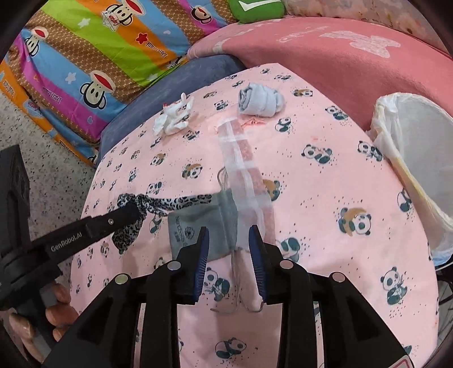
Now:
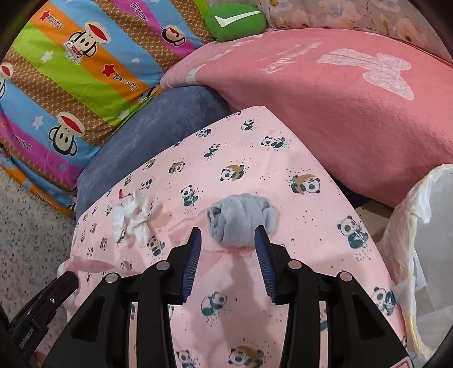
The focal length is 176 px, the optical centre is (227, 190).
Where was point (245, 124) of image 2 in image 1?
[263, 71]
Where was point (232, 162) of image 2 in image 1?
hidden
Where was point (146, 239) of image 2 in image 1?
[186, 124]
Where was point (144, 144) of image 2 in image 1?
[174, 94]
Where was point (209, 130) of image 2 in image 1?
[235, 75]
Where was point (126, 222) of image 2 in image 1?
[167, 122]
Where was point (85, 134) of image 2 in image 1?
[115, 90]
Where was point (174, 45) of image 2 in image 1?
[201, 23]
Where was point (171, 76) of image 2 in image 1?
[199, 48]
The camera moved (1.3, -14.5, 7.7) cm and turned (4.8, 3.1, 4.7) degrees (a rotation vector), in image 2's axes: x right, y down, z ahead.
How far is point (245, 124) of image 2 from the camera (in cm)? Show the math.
Match in image 1: (263, 71)
Lens distortion: too large to triangulate
Depth by eye ≈ 29.5 cm
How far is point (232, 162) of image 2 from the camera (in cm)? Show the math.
Match in image 1: hidden, so can't triangulate
Depth by eye ≈ 25.4 cm
